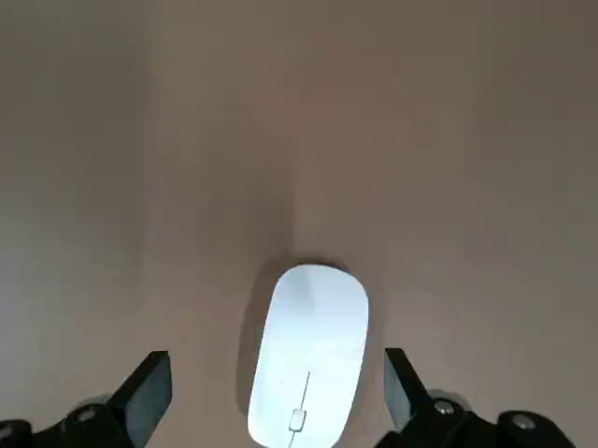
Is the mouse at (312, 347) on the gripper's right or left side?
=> right
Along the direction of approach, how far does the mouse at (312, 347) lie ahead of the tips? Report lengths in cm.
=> 3.7 cm
